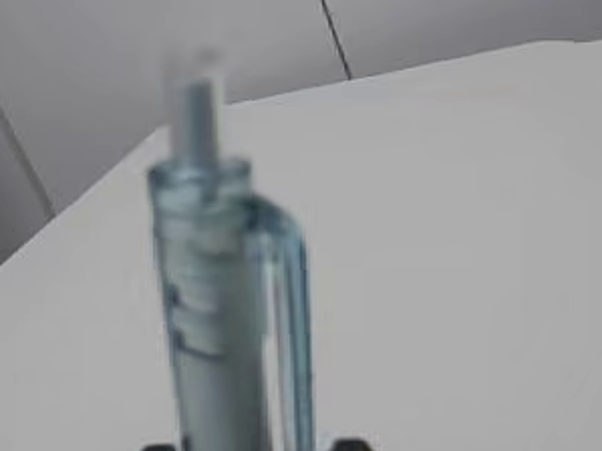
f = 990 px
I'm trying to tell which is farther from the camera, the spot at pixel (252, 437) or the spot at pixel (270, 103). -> spot at pixel (270, 103)
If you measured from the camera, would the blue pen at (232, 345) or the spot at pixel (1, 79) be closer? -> blue pen at (232, 345)
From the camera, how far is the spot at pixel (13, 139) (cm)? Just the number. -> 123
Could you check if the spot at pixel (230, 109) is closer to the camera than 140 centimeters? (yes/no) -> yes
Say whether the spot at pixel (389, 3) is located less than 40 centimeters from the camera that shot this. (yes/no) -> no
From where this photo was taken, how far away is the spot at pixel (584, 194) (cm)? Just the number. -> 58
